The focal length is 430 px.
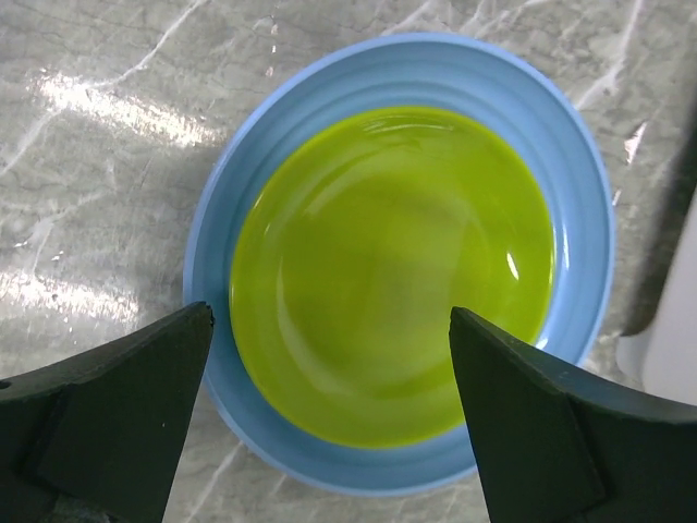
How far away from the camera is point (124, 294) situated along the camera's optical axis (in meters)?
0.171

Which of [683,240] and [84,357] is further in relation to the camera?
[683,240]

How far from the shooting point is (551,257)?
206 millimetres

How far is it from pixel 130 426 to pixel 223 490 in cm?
13.0

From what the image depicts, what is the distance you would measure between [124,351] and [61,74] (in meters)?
0.114

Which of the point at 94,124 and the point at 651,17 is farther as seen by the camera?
the point at 651,17

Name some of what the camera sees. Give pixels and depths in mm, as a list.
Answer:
- blue plate (573, 186): 208 mm
- green plate (392, 272): 193 mm

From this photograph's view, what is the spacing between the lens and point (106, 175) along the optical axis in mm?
161

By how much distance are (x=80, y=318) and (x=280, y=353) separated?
3.17 inches

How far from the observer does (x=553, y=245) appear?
20.6 centimetres

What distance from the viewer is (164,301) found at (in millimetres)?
176

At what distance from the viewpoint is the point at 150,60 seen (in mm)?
157

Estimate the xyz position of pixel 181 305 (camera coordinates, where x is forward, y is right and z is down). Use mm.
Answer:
(179, -70, 17)

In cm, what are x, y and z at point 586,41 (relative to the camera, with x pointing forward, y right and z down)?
(21.2, 12.1, -11.2)

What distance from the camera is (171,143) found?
0.165 metres

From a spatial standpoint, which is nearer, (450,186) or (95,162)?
(95,162)

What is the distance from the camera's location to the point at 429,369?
0.674 ft

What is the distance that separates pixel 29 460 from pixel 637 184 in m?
0.288
